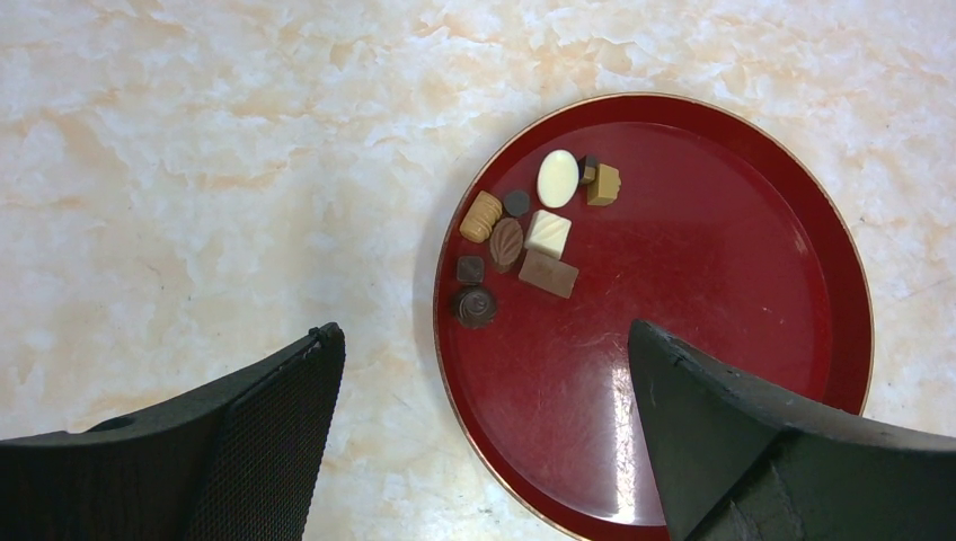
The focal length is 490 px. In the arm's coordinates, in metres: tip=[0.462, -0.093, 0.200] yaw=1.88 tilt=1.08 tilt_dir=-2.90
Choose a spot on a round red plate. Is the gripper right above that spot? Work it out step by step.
Round red plate: at (722, 338)
Going straight down, the gripper lands at: (452, 354)
Error right in the image ≈ 0.191 m
Error up in the image ≈ 0.013 m
Image right, in the arm's axes = (cos(yaw), sin(yaw)) = (cos(1.88), sin(1.88)) = (-0.304, 0.953)
Image up, in the arm's axes = (-sin(yaw), cos(yaw)) = (-0.953, -0.304)
Move = error right × image right + error up × image up = 0.191 × (-0.304, 0.953) + 0.013 × (-0.953, -0.304) = (-0.070, 0.178) m
Target = tip + move = (0.462, -0.093) + (-0.070, 0.178) = (0.392, 0.085) m
Length of the move = √((-0.070)² + 0.178²) = 0.191 m
Lined up (within 0.02 m)? 0.191 ≥ 0.02, so no
